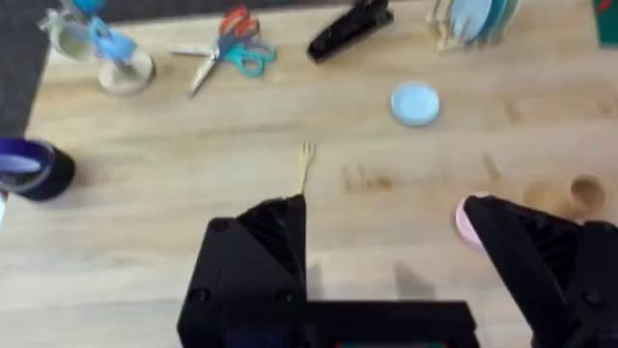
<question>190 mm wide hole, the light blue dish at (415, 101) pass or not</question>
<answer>yes</answer>
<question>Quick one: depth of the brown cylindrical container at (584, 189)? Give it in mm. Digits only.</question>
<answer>493</answer>
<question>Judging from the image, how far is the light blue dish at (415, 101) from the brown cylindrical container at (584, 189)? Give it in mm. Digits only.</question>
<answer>274</answer>
